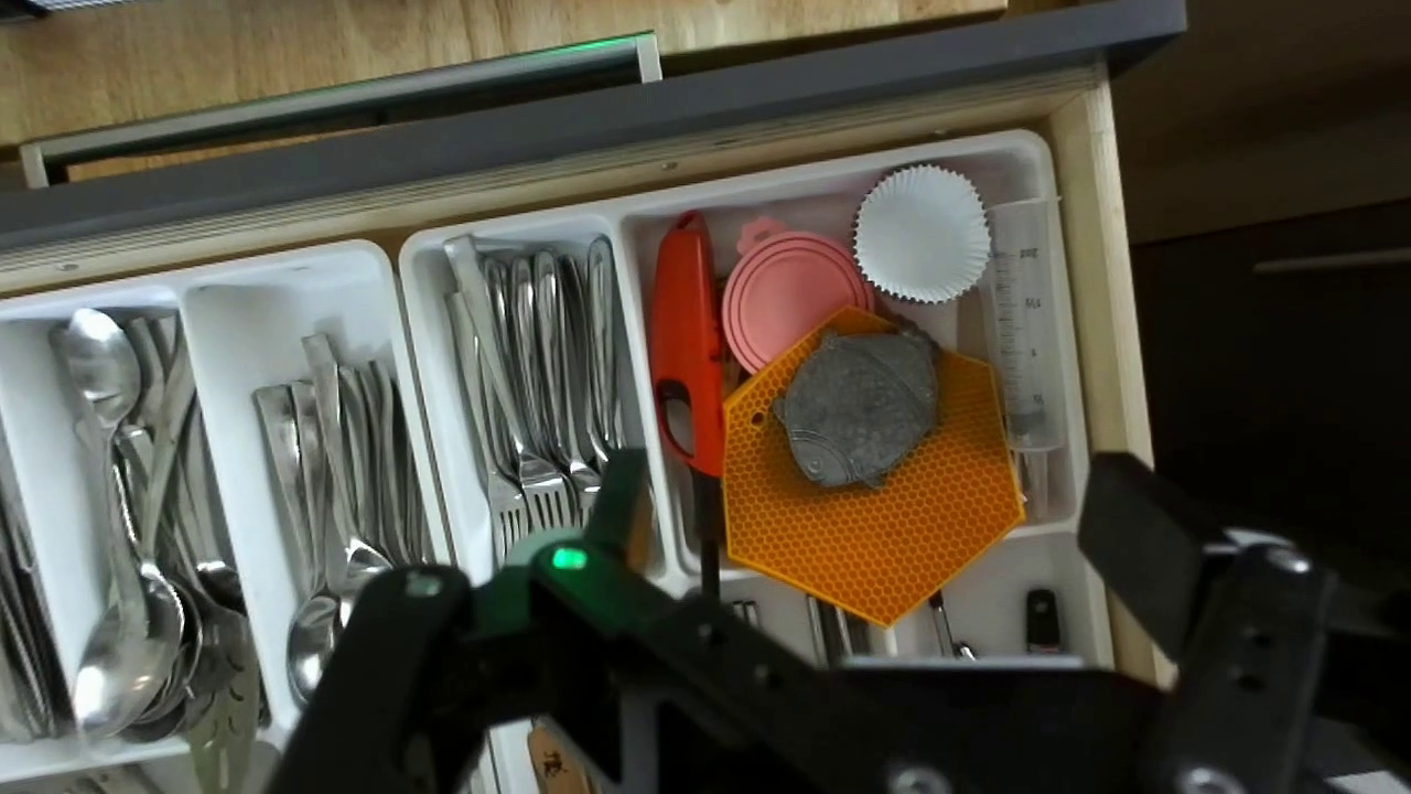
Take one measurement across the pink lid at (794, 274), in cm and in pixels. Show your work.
Physical size: about 8.3 cm
Edge pixels: (721, 314), (846, 247)
Size in pixels = sqrt((846 - 721)^2 + (314 - 247)^2) = 142 px
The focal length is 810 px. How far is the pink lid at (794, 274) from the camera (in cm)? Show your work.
Depth = focal length * physical size / size in pixels = 810 * 8.3 / 142 = 47.3 cm
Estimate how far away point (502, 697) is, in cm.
11.4
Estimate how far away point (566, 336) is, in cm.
48.9
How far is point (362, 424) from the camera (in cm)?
50.4
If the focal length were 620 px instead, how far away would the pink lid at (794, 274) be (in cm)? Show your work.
Depth = focal length * physical size / size in pixels = 620 * 8.3 / 142 = 36.2 cm
